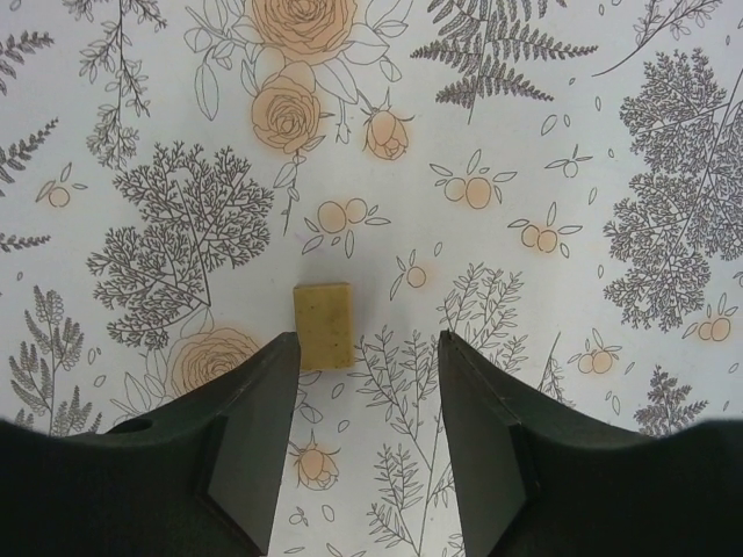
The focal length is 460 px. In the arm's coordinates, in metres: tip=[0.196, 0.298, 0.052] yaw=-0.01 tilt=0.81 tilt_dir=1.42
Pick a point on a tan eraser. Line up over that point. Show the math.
Tan eraser: at (323, 316)
Going straight down, the gripper lands at: (358, 328)
Error right in the picture ≈ -0.013 m
Error up in the picture ≈ 0.005 m
Picture right, in the arm's axes = (cos(yaw), sin(yaw)) = (cos(-0.01), sin(-0.01)) = (1.000, -0.010)
Picture up, in the arm's axes = (-sin(yaw), cos(yaw)) = (0.010, 1.000)
Move = error right × picture right + error up × picture up = -0.013 × (1.000, -0.010) + 0.005 × (0.010, 1.000) = (-0.013, 0.005) m
Goal = tip + move = (0.196, 0.298) + (-0.013, 0.005) = (0.183, 0.303) m
Length of the move = √((-0.013)² + 0.005²) = 0.014 m
Lined up already (within 0.02 m)? 0.014 < 0.02, so yes
